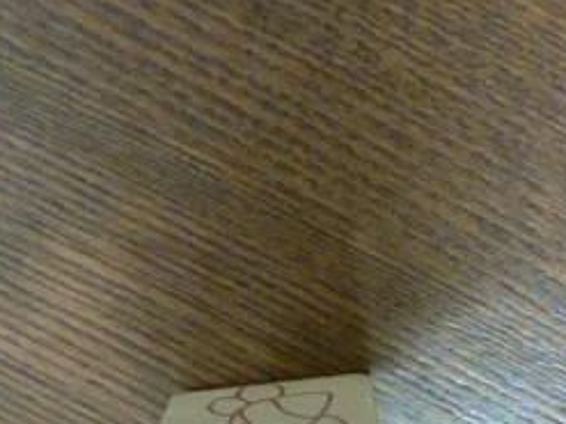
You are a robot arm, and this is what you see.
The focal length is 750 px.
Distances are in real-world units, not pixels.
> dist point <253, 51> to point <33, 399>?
Around 66 mm.
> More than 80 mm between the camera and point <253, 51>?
Yes
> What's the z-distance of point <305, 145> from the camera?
I'd estimate 109 mm.
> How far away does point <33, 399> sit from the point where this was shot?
119 mm, roughly.
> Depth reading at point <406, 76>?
Close to 107 mm.
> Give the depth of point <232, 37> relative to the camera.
Point <232, 37> sits about 107 mm away.
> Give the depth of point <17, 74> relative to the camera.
Somewhere near 109 mm.
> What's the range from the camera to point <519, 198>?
I'd estimate 110 mm.
